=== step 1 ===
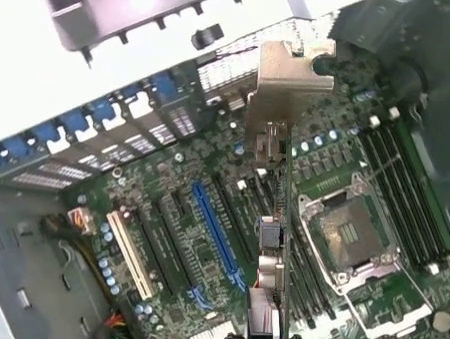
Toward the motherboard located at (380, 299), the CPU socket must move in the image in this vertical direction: down.
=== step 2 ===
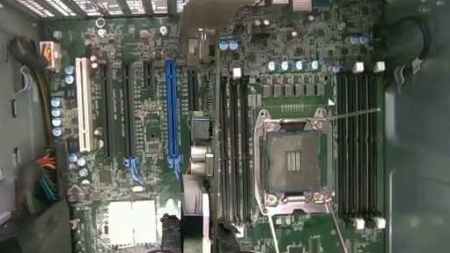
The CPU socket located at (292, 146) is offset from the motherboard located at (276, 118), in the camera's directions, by 1.5 centimetres right, 2.7 centimetres down and 0.0 centimetres forward.
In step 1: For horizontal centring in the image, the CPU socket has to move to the left.
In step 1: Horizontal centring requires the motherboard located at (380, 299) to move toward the left.
